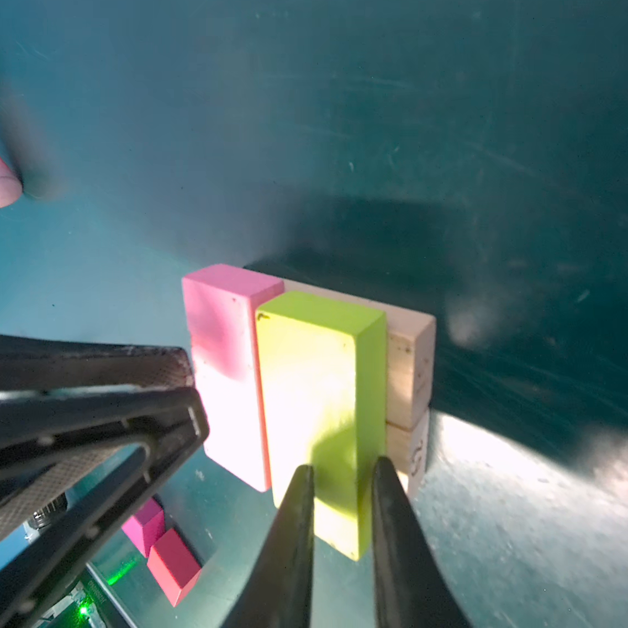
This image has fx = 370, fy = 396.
the lime-green block @ <320, 339> maximum length: 60 mm
the lime-green block @ <320, 339> or the pink block @ <143, 527> in front: the lime-green block
the lime-green block @ <320, 339> width estimate: 32 mm
